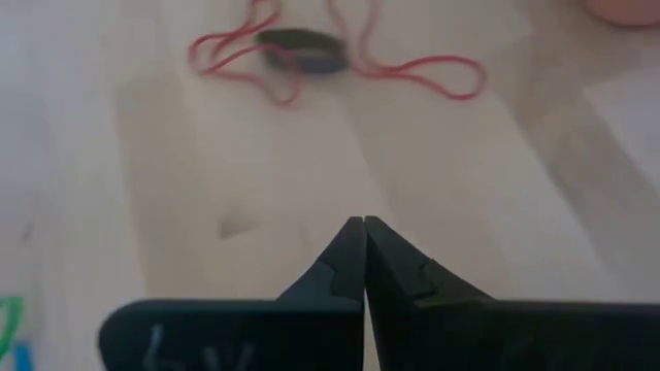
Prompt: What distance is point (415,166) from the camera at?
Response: 19.6 cm

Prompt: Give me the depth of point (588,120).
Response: 19.9 cm

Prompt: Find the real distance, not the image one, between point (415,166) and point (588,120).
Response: 10.9 cm

